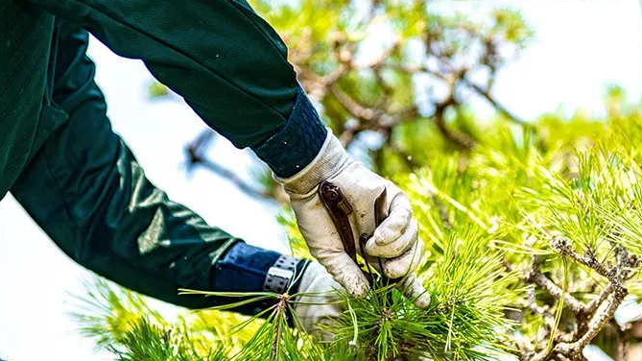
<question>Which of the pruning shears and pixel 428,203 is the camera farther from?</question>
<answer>Pixel 428,203</answer>
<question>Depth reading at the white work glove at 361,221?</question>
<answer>156 cm</answer>
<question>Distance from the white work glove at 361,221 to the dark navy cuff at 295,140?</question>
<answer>12 cm</answer>
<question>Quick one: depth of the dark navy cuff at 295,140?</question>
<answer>152 cm</answer>
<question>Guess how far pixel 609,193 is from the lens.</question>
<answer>152 cm</answer>
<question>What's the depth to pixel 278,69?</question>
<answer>149 cm</answer>
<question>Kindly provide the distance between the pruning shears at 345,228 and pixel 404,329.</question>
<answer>13 cm</answer>
